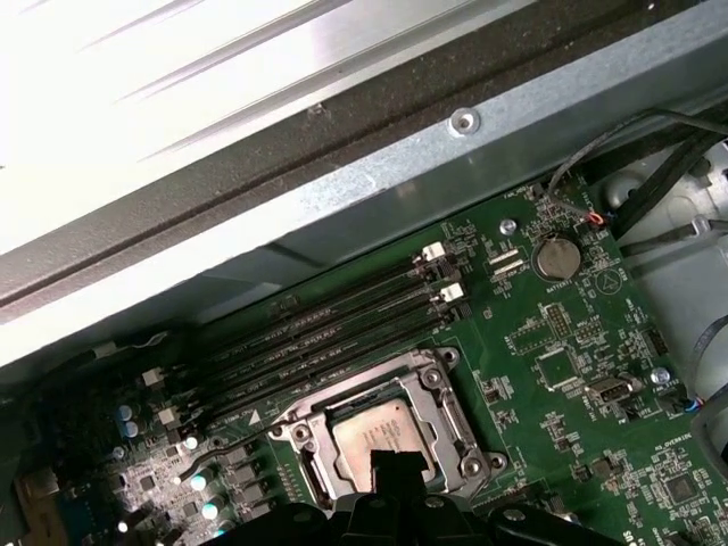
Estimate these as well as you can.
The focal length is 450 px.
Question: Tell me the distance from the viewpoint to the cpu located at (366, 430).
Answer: ~21.5 cm

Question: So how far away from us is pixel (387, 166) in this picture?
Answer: ~7.8 cm

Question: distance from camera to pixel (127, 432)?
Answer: ~22.4 cm

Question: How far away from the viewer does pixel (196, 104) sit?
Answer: ~25.2 cm

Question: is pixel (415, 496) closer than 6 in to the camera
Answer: Yes

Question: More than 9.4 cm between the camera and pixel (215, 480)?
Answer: Yes

